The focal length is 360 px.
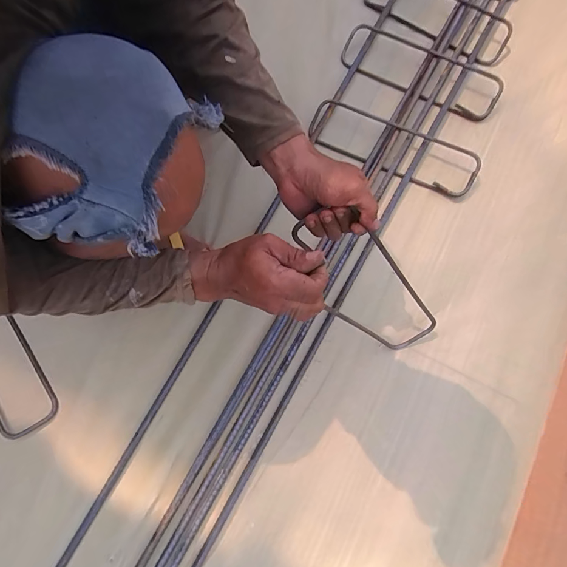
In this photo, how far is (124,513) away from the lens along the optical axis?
517 millimetres

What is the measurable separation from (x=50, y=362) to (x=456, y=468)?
65.5 cm

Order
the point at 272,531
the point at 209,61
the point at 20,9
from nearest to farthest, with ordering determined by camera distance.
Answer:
the point at 20,9 → the point at 209,61 → the point at 272,531

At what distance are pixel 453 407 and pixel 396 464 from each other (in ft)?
0.420

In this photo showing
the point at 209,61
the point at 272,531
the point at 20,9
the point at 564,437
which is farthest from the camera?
the point at 564,437

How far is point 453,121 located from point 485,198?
0.544 feet

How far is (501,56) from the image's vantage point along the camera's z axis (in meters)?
0.722

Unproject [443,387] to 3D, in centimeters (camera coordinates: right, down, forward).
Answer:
(25.7, 16.6, 57.3)

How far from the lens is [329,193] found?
0.346 m

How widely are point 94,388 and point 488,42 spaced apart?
3.235ft

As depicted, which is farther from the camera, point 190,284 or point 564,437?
point 564,437

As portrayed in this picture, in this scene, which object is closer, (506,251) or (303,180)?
(303,180)

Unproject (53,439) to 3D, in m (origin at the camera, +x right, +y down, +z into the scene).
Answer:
(-0.352, 0.239, 0.544)

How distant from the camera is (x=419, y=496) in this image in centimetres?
52.9

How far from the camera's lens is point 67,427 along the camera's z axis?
0.546 meters

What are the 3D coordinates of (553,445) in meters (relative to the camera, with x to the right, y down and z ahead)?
(0.483, 0.291, 0.638)

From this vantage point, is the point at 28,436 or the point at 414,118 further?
the point at 414,118

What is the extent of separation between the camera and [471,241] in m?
0.635

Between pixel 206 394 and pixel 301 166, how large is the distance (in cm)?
37.8

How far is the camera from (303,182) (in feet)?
1.170

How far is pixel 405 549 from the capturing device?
51.3 cm

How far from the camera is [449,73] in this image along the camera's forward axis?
702 millimetres

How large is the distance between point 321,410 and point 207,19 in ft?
1.696
